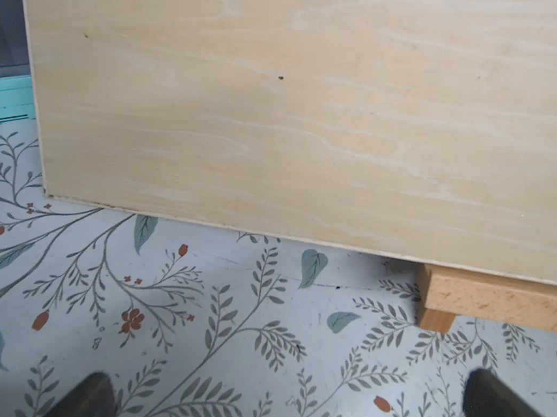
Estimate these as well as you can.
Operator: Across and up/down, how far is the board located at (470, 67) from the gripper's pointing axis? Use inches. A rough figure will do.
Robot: It's 4 inches right and 2 inches up.
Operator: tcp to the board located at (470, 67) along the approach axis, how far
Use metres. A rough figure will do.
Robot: The board located at (470, 67): 0.12 metres.
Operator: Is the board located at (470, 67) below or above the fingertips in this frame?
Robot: The board located at (470, 67) appears above the fingertips in the frame.
